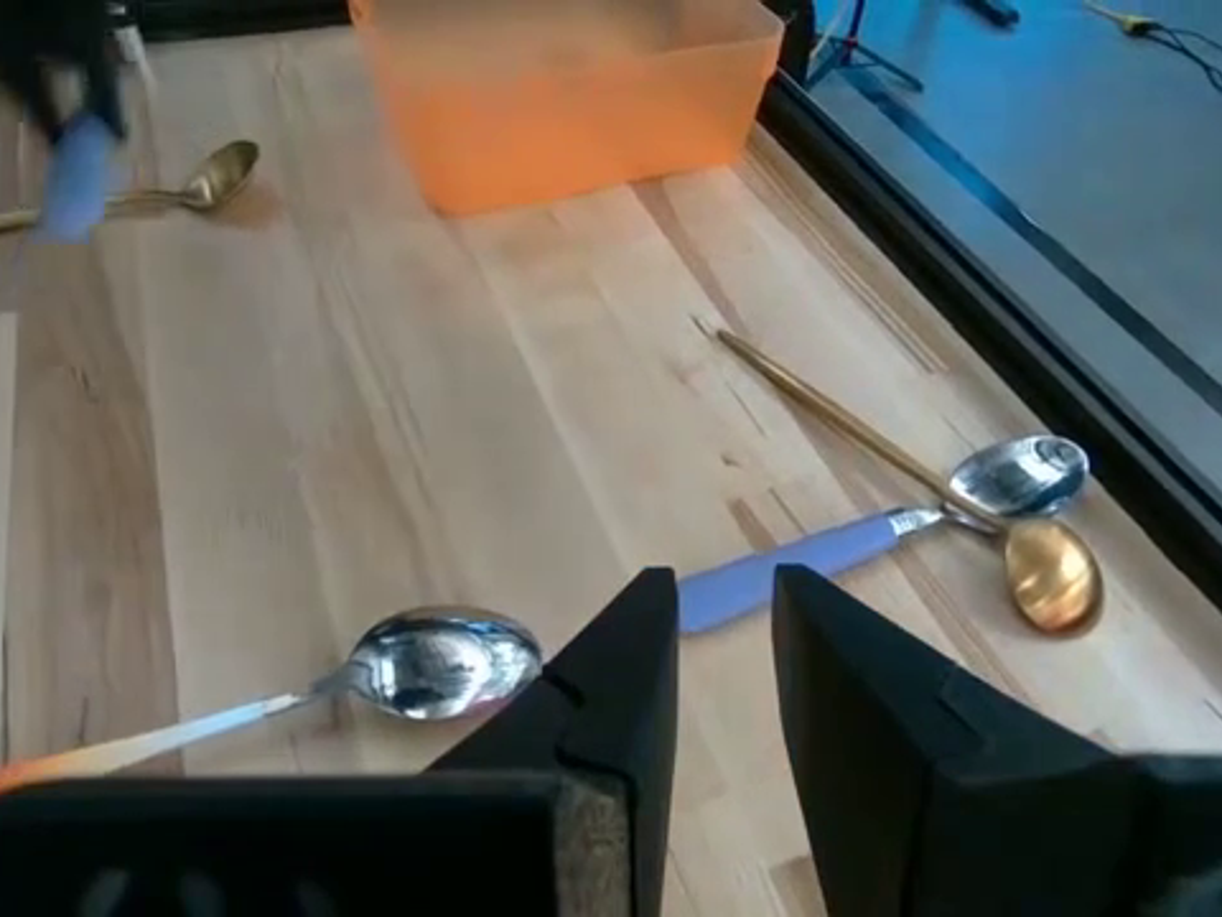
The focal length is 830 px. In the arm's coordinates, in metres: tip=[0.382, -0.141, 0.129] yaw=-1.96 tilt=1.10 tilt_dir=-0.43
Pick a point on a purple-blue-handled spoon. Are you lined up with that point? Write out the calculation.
Purple-blue-handled spoon: at (838, 541)
Spot straight below the gripper: (648, 893)
Gap right in the picture ≈ 0.063 m
Gap up in the picture ≈ 0.108 m
Picture right, in the arm's axes = (cos(yaw), sin(yaw)) = (cos(-1.96), sin(-1.96)) = (-0.379, -0.925)
Picture up, in the arm's axes = (-sin(yaw), cos(yaw)) = (0.925, -0.379)
Move = gap right · picture right + gap up · picture up = 0.063 · (-0.379, -0.925) + 0.108 · (0.925, -0.379) = (0.076, -0.099) m
Target = tip + move = (0.382, -0.141) + (0.076, -0.099) = (0.458, -0.240) m
Distance to move = √(0.076² + (-0.099)²) = 0.125 m
Lined up (within 0.02 m)? 0.125 ≥ 0.02, so no
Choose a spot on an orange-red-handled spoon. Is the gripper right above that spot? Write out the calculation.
Orange-red-handled spoon: at (431, 671)
Spot straight below the gripper: (648, 893)
Gap right in the picture ≈ -0.064 m
Gap up in the picture ≈ 0.055 m
Picture right, in the arm's axes = (cos(yaw), sin(yaw)) = (cos(-1.96), sin(-1.96)) = (-0.379, -0.925)
Picture up, in the arm's axes = (-sin(yaw), cos(yaw)) = (0.925, -0.379)
Move = gap right · picture right + gap up · picture up = -0.064 · (-0.379, -0.925) + 0.055 · (0.925, -0.379) = (0.075, 0.038) m
Target = tip + move = (0.382, -0.141) + (0.075, 0.038) = (0.457, -0.103) m
Distance to move = √(0.075² + 0.038²) = 0.084 m
Lined up (within 0.02 m)? 0.084 ≥ 0.02, so no
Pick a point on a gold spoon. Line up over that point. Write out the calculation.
Gold spoon: at (1042, 574)
Spot straight below the gripper: (648, 893)
Gap right in the picture ≈ 0.129 m
Gap up in the picture ≈ 0.095 m
Picture right, in the arm's axes = (cos(yaw), sin(yaw)) = (cos(-1.96), sin(-1.96)) = (-0.379, -0.925)
Picture up, in the arm's axes = (-sin(yaw), cos(yaw)) = (0.925, -0.379)
Move = gap right · picture right + gap up · picture up = 0.129 · (-0.379, -0.925) + 0.095 · (0.925, -0.379) = (0.039, -0.155) m
Target = tip + move = (0.382, -0.141) + (0.039, -0.155) = (0.421, -0.296) m
Distance to move = √(0.039² + (-0.155)²) = 0.160 m
Already lined up (within 0.02 m)? 0.160 ≥ 0.02, so no
